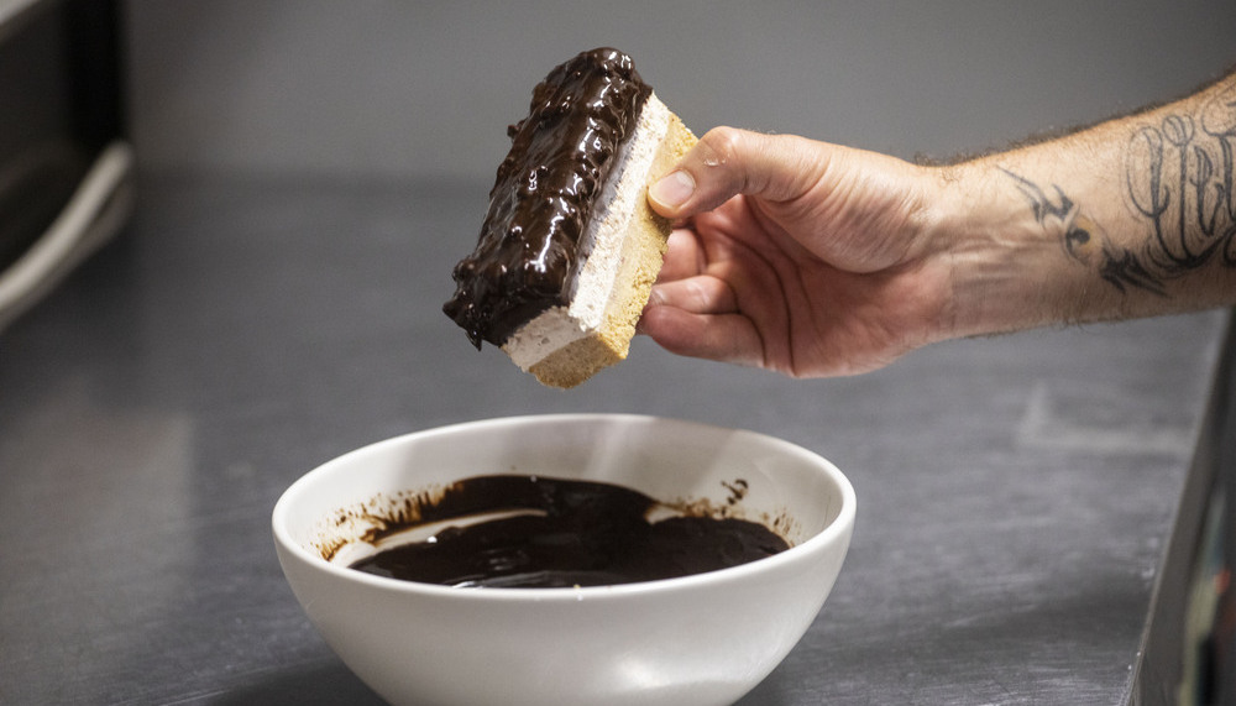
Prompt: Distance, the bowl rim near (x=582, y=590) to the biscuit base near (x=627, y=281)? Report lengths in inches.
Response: approx. 7.5 inches

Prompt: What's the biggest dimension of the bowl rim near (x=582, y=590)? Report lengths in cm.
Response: approx. 20.0 centimeters

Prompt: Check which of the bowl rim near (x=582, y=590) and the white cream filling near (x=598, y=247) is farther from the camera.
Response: the white cream filling

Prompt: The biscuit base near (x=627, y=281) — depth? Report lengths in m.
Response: approx. 0.764 meters

